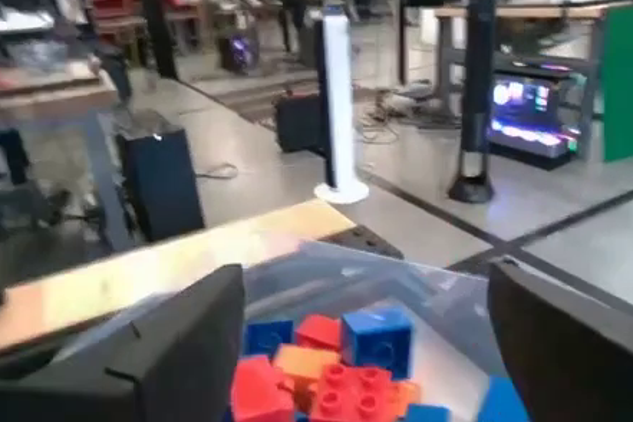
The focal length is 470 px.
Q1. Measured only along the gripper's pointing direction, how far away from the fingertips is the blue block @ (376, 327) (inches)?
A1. 3.7 inches

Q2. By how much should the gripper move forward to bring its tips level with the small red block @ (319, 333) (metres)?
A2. 0.120 metres

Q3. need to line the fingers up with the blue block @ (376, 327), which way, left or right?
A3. Right

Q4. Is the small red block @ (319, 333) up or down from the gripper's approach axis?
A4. Down

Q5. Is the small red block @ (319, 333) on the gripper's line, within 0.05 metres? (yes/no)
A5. No

